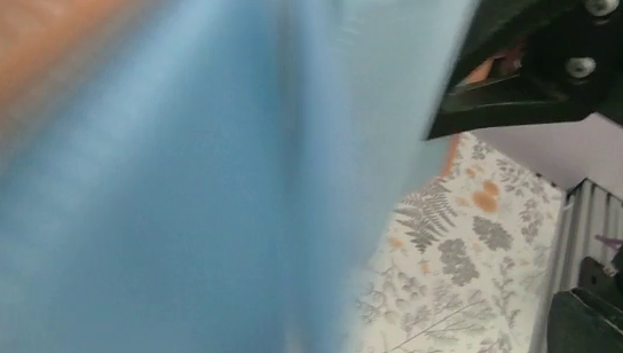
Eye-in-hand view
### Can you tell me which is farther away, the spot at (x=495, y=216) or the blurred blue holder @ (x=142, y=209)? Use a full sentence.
Comparing the blurred blue holder @ (x=142, y=209) and the spot at (x=495, y=216), the more distant object is the spot at (x=495, y=216).

